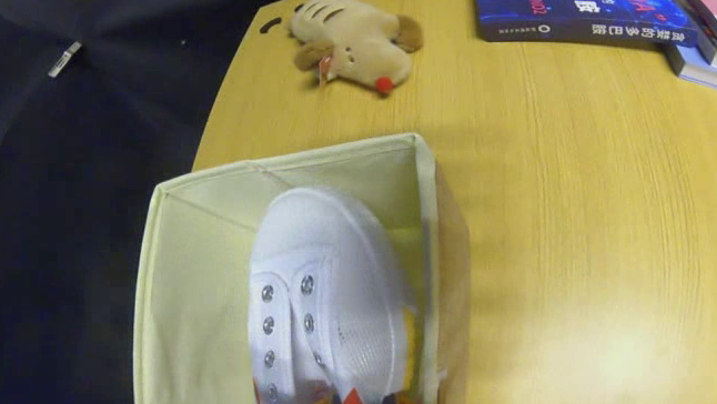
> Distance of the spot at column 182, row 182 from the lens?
0.233 m.
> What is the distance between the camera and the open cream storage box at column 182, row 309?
0.232 m.
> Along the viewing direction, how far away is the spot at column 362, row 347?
0.132 m.
